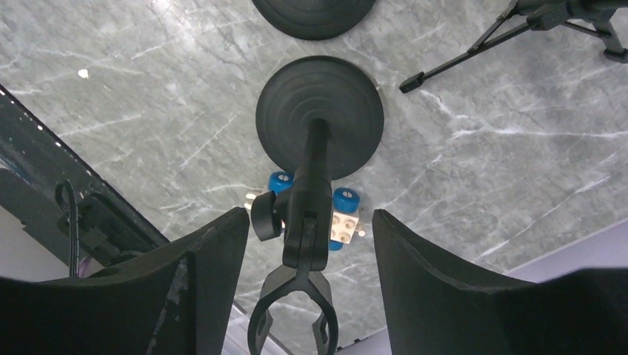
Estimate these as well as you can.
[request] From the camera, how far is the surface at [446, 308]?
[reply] Approx. 2.5 inches
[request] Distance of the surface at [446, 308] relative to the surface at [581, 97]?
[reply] Approx. 12.4 inches
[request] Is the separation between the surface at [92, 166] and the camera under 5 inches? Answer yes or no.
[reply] No
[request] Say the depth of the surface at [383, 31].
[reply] Approx. 10.4 inches
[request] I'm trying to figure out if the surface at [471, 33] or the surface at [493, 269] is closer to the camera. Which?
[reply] The surface at [471, 33]
